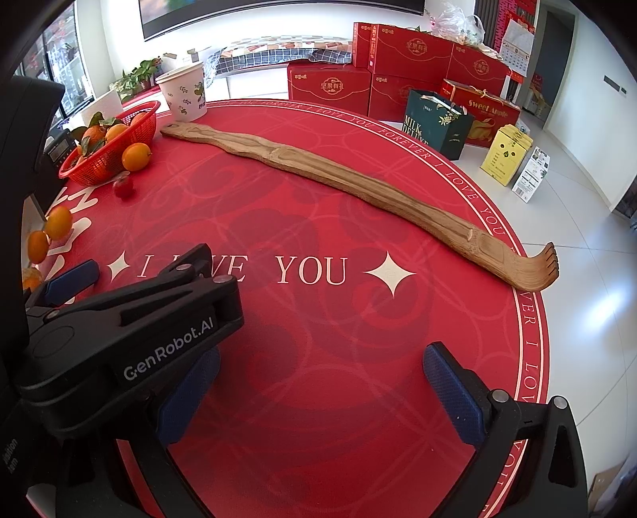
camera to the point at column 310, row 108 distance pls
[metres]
0.261 m

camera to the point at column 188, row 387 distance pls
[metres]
0.075 m

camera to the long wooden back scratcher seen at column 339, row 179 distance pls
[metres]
0.167 m

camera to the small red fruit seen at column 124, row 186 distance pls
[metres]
0.170 m

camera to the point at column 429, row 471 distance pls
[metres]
0.079 m

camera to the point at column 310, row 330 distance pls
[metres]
0.118 m

